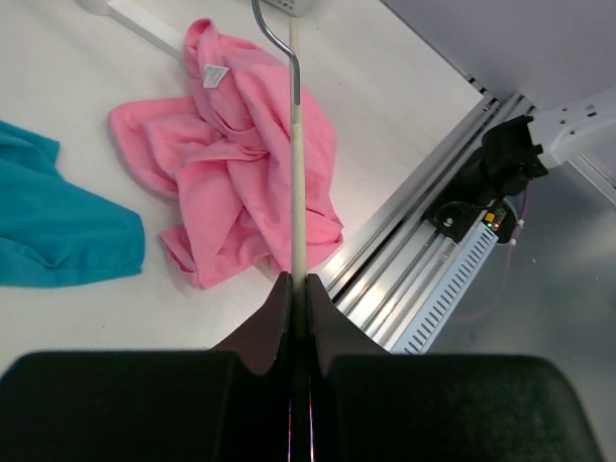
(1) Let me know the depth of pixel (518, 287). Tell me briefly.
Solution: Roughly 60.3 centimeters from the viewpoint.
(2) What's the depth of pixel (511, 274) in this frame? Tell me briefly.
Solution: About 60.8 centimeters from the camera.
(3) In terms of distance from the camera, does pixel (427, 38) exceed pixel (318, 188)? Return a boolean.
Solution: True
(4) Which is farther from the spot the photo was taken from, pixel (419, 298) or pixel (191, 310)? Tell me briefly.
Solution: Pixel (419, 298) is further.
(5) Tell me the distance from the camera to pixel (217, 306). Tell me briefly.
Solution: Estimated at 45.5 centimeters.
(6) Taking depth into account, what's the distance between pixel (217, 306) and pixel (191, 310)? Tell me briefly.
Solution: approx 3.0 centimeters
